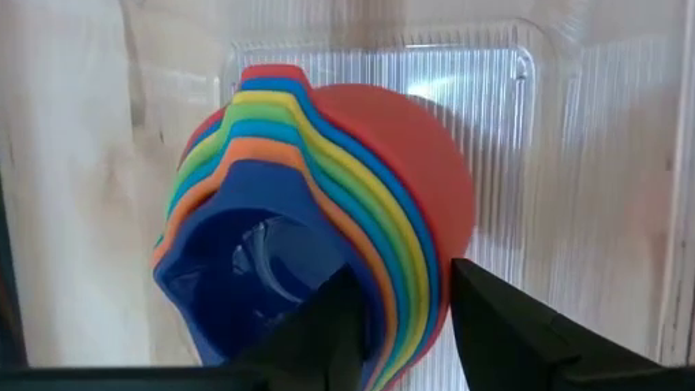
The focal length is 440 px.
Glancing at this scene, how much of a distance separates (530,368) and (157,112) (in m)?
0.194

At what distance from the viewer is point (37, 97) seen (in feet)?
0.761

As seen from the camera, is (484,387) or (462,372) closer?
(484,387)

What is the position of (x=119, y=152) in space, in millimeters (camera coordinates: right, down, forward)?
(-111, -21, 219)

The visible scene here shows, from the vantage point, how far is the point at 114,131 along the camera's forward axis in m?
0.218

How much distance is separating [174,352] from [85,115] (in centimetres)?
12.6

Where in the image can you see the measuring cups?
[322, 212]

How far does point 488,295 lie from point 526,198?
87 mm

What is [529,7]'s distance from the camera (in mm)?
147

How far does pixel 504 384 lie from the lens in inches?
2.84

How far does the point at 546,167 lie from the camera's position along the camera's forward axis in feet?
0.503

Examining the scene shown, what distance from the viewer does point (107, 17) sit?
0.682ft

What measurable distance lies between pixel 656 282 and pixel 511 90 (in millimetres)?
83

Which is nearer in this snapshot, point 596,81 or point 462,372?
point 596,81

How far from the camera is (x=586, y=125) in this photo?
147 millimetres

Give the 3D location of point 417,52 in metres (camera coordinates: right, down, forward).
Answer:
(0.026, -0.052, 0.162)

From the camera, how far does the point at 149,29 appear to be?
0.201 m

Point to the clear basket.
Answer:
(526, 116)
